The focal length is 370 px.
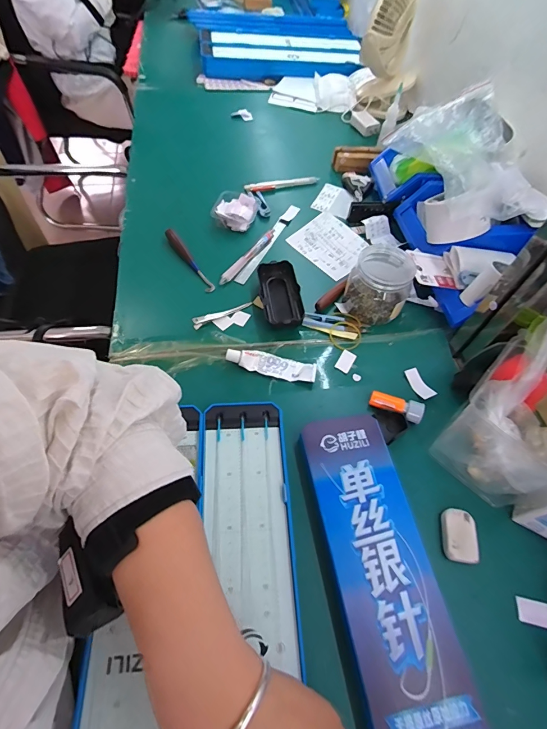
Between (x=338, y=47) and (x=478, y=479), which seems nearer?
(x=478, y=479)

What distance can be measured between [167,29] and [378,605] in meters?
1.56

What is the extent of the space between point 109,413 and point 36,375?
5.1 centimetres

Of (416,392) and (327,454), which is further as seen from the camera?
(416,392)

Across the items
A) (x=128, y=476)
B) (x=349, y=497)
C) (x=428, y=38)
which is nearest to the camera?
(x=128, y=476)

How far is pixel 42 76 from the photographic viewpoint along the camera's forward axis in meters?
1.32

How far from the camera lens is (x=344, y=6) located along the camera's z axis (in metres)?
1.21

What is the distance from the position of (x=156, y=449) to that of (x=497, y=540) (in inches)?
14.29

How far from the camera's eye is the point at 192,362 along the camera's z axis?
1.515 ft

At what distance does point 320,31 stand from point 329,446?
1280 millimetres

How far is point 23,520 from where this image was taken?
0.23 m

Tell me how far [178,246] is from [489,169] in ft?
1.57

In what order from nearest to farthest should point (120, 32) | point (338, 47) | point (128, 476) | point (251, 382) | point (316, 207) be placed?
point (128, 476), point (251, 382), point (316, 207), point (338, 47), point (120, 32)

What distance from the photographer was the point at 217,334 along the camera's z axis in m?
0.49

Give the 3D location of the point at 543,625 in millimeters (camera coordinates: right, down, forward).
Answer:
(246, 238, 340)

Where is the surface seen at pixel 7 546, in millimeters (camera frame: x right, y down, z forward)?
(-189, 129, 264)

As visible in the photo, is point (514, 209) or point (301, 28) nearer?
point (514, 209)

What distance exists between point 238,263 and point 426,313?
285mm

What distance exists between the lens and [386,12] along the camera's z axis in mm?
769

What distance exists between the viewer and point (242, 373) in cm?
45.9

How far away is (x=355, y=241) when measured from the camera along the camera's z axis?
60.2cm

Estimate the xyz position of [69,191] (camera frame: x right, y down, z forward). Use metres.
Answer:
(-1.046, -0.890, 1.913)

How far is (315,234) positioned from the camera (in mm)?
610
